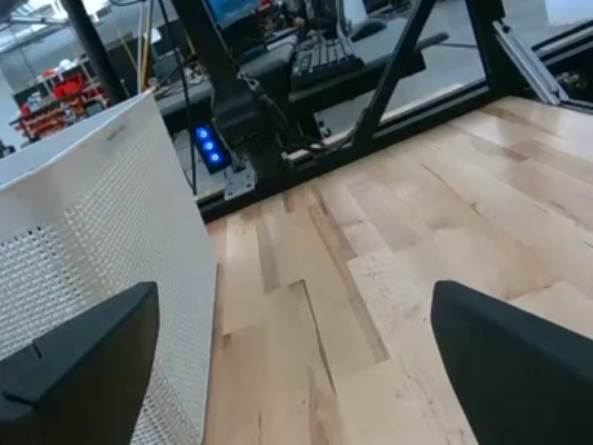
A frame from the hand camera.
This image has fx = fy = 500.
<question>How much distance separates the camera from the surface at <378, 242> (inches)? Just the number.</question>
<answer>20.4</answer>
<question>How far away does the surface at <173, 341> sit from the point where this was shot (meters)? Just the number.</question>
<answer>0.349</answer>
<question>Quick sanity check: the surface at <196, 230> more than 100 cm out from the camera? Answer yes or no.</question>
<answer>No.</answer>
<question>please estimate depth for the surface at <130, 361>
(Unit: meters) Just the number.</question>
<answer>0.086</answer>
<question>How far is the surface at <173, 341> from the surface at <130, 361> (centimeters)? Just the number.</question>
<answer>27.6</answer>
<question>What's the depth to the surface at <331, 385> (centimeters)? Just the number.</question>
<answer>35.8</answer>
